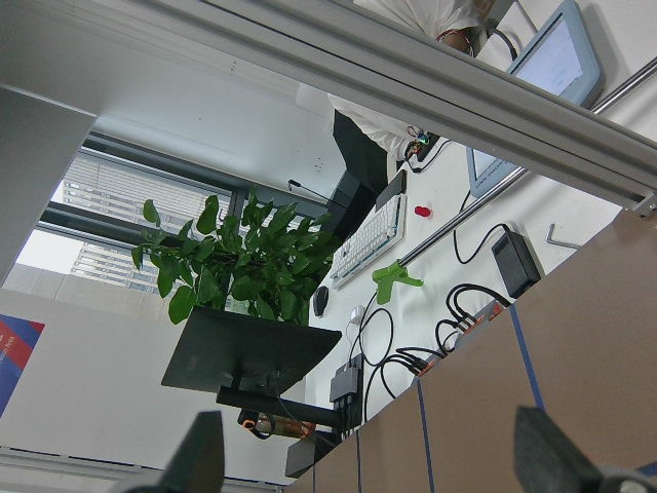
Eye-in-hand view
Depth reading at the point at (484, 299)? Round it. around 80 centimetres
Please tell me the depth of the point at (28, 362) as seen from the camera. Round it. around 226 centimetres
Check if the point at (551, 70) is closer to camera than the point at (17, 309). (Y/N) Y
Hey, which is nearer the camera, the point at (420, 43) or the point at (496, 262)? the point at (420, 43)
Camera distance of the point at (48, 460)? Round it. around 110 centimetres
Say how far the point at (496, 262) is from the point at (420, 43). Round it. around 53 centimetres
